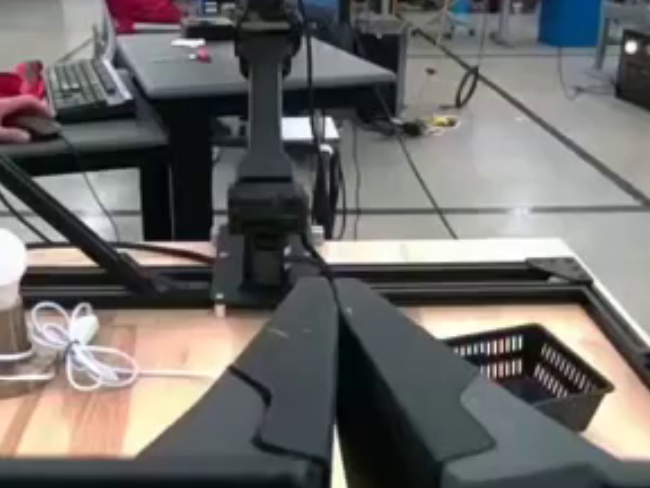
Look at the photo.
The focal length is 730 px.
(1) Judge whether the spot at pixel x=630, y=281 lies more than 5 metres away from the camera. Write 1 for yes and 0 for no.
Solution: 0
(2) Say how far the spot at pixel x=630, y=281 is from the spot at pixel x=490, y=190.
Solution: 0.9 metres.
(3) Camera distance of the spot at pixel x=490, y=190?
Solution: 3.5 metres.
